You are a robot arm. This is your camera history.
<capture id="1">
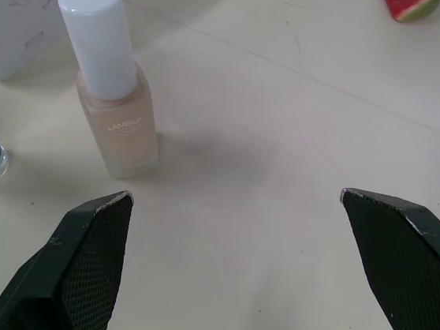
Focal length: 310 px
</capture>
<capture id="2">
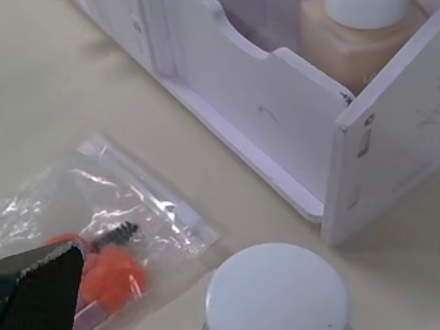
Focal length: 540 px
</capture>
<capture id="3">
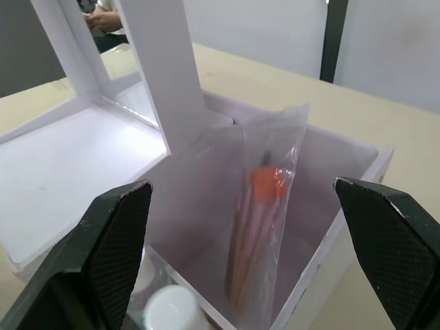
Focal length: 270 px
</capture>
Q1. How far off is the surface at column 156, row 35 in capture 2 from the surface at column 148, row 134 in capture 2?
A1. Estimated: 4.4cm.

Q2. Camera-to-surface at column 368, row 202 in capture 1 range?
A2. It's about 8.7cm away.

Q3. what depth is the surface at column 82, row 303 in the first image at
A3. Roughly 6.2cm.

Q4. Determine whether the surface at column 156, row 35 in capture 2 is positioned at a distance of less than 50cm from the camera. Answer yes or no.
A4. yes

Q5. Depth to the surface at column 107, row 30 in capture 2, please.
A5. Roughly 29.0cm.

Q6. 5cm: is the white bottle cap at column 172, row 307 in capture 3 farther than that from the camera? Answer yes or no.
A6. yes

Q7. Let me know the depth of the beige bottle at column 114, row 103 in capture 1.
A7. Close to 15.0cm.

